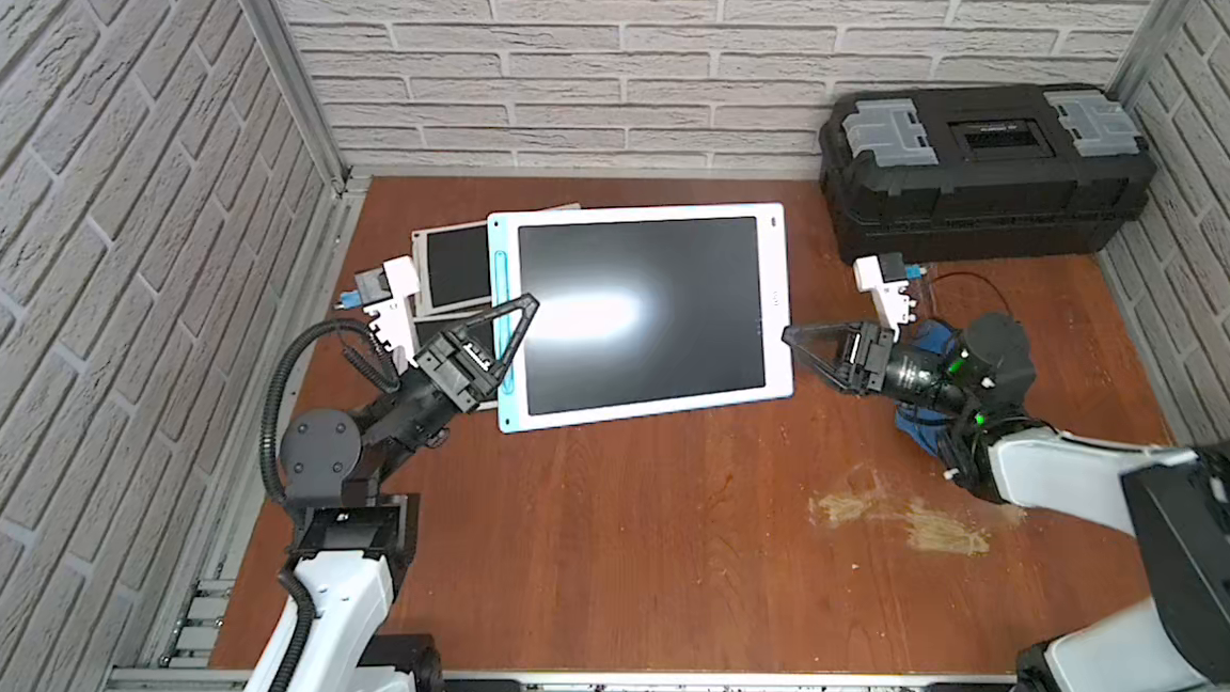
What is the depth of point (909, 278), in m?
0.778
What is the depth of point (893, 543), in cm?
87.2
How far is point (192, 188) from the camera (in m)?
0.893
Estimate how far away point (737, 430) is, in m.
0.961
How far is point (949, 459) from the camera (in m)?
0.717
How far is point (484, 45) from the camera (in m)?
1.095
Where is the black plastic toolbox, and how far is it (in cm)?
(910, 175), 99.4 cm
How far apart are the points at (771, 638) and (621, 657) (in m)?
0.158
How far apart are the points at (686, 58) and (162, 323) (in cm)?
73.1
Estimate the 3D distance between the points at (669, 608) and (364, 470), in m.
0.411
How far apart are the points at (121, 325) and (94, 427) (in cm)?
10.1
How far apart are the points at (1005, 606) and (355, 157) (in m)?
1.098
